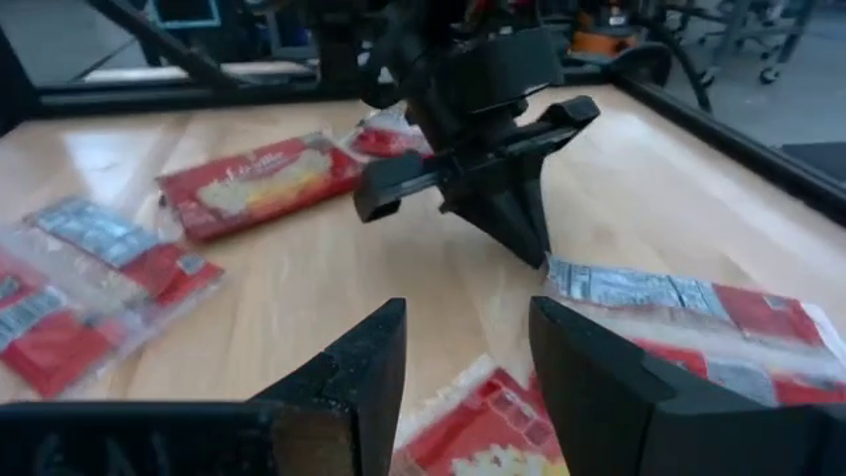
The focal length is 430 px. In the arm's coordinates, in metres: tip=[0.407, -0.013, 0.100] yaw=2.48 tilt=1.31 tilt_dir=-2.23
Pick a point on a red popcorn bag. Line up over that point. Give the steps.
Red popcorn bag: pixel (251, 187)
Going straight down, the gripper lands: below the image
Gap right in the image ≈ -0.146 m
Gap up in the image ≈ 0.217 m
Image right, in the arm's axes = (cos(yaw), sin(yaw)) = (cos(2.48), sin(2.48)) = (-0.789, 0.614)
Image up, in the arm's axes = (-sin(yaw), cos(yaw)) = (-0.614, -0.789)
Move = gap right × image right + gap up × image up = -0.146 × (-0.789, 0.614) + 0.217 × (-0.614, -0.789) = (-0.018, -0.261) m
Target = tip + move = (0.407, -0.013) + (-0.018, -0.261) = (0.389, -0.274) m
Length of the move = √((-0.018)² + (-0.261)²) = 0.262 m
Lined up before moving (within 0.02 m)? 0.262 ≥ 0.02, so no
